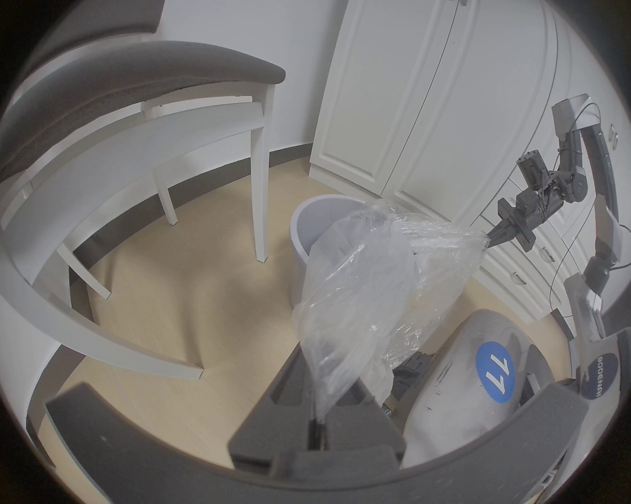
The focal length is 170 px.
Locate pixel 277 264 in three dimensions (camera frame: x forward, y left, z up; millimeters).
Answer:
(482, 111, -35)

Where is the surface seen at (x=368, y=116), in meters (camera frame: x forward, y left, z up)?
(0.542, -0.208, 0.535)

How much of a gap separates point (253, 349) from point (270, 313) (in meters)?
0.092

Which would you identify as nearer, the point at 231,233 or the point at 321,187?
the point at 231,233

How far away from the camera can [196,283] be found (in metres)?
0.384

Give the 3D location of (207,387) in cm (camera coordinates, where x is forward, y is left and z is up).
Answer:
(24.8, 21.9, -27.2)

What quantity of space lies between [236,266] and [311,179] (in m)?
0.639

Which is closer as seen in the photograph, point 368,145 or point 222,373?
point 222,373

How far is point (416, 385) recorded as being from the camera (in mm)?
170

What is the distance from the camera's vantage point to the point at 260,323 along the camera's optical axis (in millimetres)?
366

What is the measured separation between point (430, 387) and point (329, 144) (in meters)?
0.871

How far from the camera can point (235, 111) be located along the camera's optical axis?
0.505 ft

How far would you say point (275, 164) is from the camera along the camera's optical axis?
89.8cm

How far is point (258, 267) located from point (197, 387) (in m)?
0.329

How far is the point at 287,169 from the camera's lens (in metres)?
0.900

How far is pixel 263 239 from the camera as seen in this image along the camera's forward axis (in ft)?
1.326

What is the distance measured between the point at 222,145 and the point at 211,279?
54.6 cm

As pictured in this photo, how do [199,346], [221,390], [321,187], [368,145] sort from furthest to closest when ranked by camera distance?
[321,187] → [368,145] → [199,346] → [221,390]

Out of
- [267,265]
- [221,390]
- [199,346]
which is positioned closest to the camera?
[221,390]

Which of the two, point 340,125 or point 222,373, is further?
point 340,125

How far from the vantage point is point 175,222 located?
487mm

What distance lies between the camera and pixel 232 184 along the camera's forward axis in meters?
0.701

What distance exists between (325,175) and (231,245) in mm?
592
